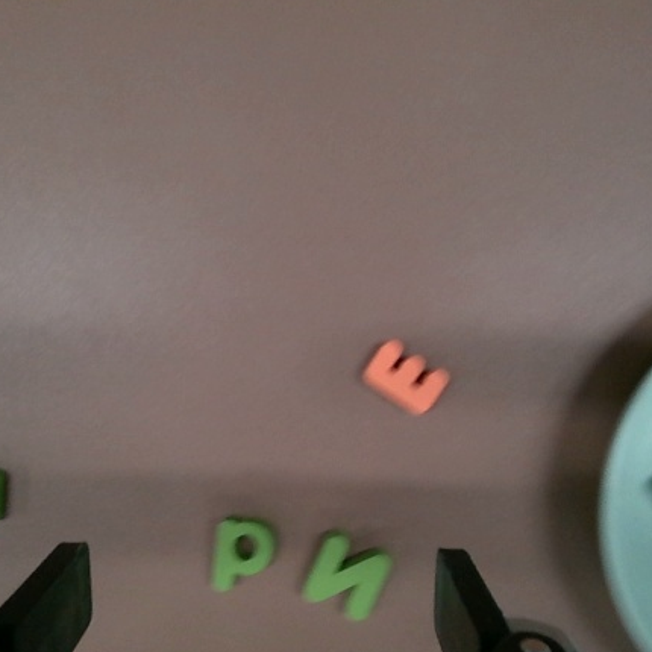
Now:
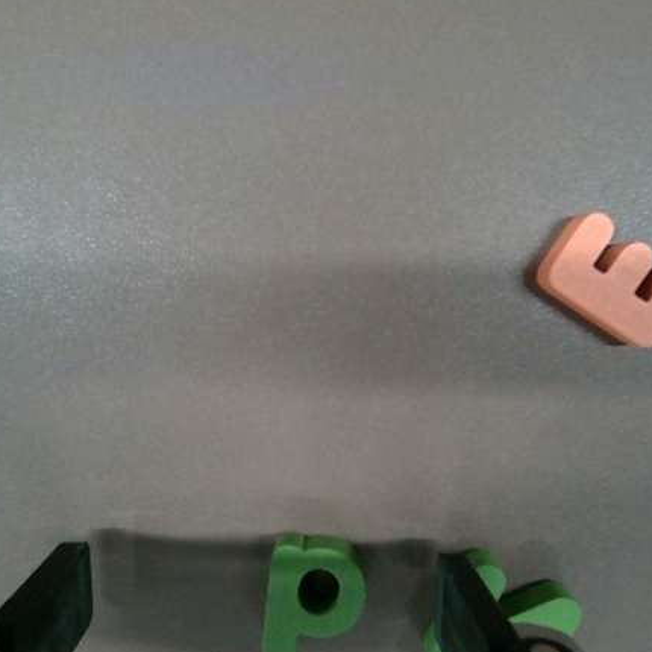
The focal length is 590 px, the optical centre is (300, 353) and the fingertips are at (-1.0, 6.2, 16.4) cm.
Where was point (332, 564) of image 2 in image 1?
[253, 532]
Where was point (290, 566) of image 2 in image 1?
[229, 532]
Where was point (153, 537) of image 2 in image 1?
[154, 514]
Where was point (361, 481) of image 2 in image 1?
[271, 485]
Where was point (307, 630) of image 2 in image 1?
[239, 570]
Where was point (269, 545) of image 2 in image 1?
[219, 521]
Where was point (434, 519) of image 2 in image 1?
[310, 508]
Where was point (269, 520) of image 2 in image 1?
[219, 506]
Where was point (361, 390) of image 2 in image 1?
[272, 433]
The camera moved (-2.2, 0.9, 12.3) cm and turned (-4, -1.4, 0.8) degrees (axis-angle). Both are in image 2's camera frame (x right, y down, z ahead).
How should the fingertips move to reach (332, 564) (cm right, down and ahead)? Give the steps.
Match in image 1: (253, 532)
Lens distortion: small
With the camera's turn undone = (253, 532) rotated by (4, 1.4, -0.8) degrees = (270, 488)
Shift in y = 488 - 564 = -76 px
Pixels from centre = 488 - 353 = 135 px
Depth = (focal length · move down - pixels from centre · move ahead) / shift = (590 · 0.9 - 135 · 12.3) / (-76) = (531 - 1660.5) / (-76) = -1129.5 / (-76) = 14.9 cm
Right of the camera = (x - centre x) · depth / focal length = (332 - 300) · 14.9 / 590 = 0.8 cm
Down from the camera = (y - centre y) · depth / focal length = (564 - 353) · 14.9 / 590 = 5.3 cm
Offset = (right, down, depth) - fingertips = (0.8, 5.3, 14.9) - (-1.0, 6.2, 16.4) = (1.8, -0.9, -1.5) cm
If I closed now, would that point be between the fingertips? yes
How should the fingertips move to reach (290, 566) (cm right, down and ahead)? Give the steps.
Match in image 1: (229, 532)
Lens distortion: small
With the camera's turn undone = (229, 532) rotated by (4, 1.4, -0.8) degrees = (247, 488)
Shift in y = 488 - 566 = -78 px
Pixels from centre = 488 - 353 = 135 px
Depth = (focal length · move down - pixels from centre · move ahead) / shift = (590 · 0.9 - 135 · 12.3) / (-78) = (531 - 1660.5) / (-78) = -1129.5 / (-78) = 14.5 cm
Right of the camera = (x - centre x) · depth / focal length = (290 - 300) · 14.5 / 590 = -0.2 cm
Down from the camera = (y - centre y) · depth / focal length = (566 - 353) · 14.5 / 590 = 5.2 cm
Offset = (right, down, depth) - fingertips = (-0.2, 5.2, 14.5) - (-1.0, 6.2, 16.4) = (0.8, -1.0, -1.9) cm
If I closed now, would that point be between the fingertips? maybe
